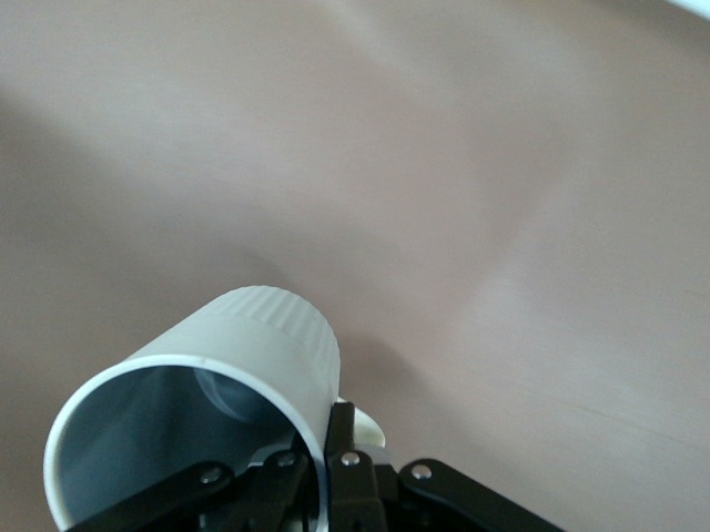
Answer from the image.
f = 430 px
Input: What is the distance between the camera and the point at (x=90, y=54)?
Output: 32.7 centimeters
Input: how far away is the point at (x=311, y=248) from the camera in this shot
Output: 29.3 centimeters
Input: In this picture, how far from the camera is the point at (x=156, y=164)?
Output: 31.3 centimeters
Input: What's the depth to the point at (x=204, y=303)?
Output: 30.1 centimeters
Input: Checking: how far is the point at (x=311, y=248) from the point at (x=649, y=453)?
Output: 24.6 centimeters
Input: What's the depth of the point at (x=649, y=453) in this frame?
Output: 25.7 centimeters
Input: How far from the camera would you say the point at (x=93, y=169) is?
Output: 32.0 centimeters
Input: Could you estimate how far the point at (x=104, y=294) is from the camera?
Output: 31.2 centimeters
